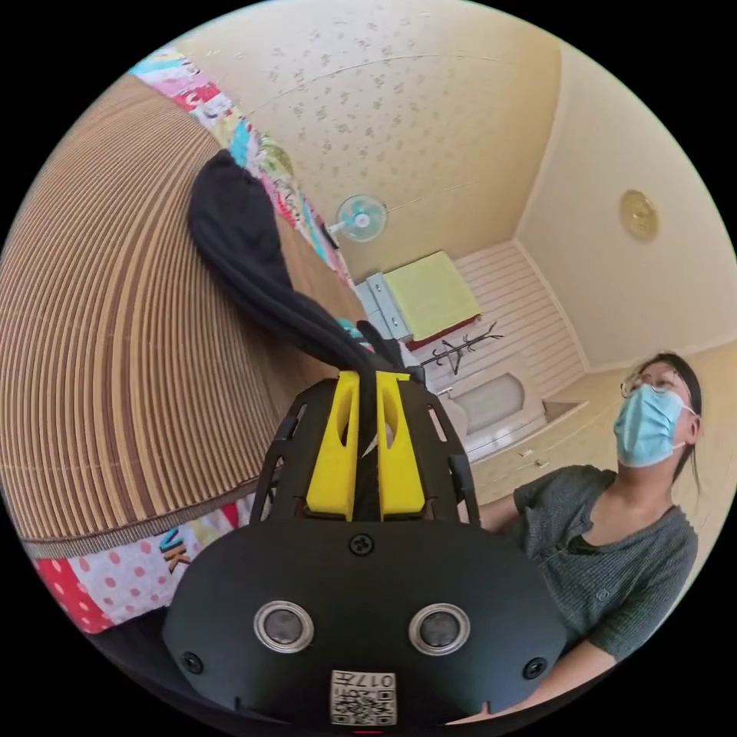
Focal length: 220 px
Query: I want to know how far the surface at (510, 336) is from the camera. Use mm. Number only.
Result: 2737
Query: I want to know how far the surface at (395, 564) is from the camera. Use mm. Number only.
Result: 41
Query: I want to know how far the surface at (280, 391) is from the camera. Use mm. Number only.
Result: 322
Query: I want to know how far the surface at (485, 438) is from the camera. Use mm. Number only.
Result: 2769
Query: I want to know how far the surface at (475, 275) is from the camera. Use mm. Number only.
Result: 2844
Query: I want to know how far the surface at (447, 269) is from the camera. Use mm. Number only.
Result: 2534
